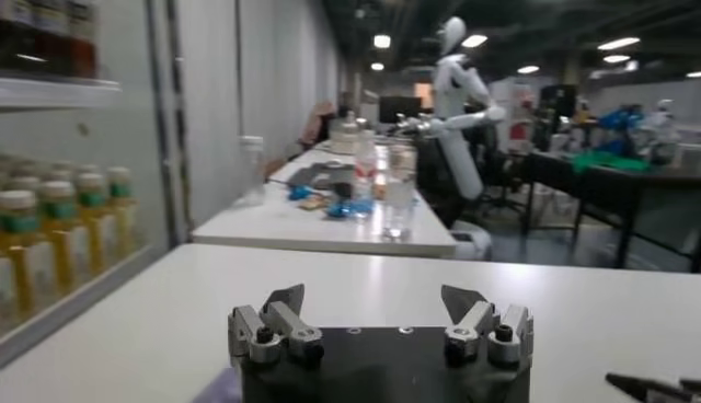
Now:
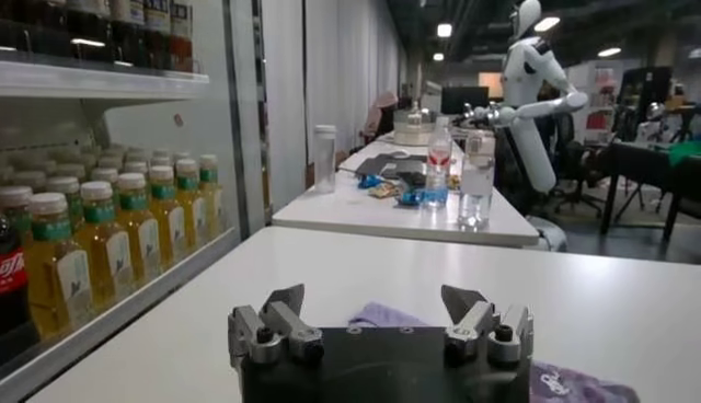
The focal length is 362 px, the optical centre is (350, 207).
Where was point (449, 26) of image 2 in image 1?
[387, 38]
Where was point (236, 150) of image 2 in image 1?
[162, 158]
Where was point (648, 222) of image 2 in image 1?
[560, 224]
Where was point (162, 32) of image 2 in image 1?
[56, 33]
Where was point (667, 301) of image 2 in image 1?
[559, 304]
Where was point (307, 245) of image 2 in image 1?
[226, 264]
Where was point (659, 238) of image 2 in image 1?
[569, 237]
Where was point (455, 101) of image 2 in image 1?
[391, 110]
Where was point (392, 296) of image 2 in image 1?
[309, 314]
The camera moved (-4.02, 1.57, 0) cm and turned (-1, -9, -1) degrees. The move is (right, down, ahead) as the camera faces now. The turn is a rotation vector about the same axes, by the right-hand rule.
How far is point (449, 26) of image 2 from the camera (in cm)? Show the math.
Same point in image 1: (387, 38)
Lens distortion: small
Corrected for the turn = (387, 38) rotated by (1, 9, 1) degrees = (450, 26)
Parallax in x = 450 - 449 = 1 px, too small to triangulate
Estimated depth ≈ 585.0 cm
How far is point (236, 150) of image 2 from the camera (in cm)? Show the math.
Same point in image 1: (162, 158)
Lens distortion: small
Corrected for the turn = (162, 158) rotated by (1, 9, 1) degrees = (230, 152)
Parallax in x = 230 - 236 = -6 px, too small to triangulate
Estimated depth ≈ 211.9 cm
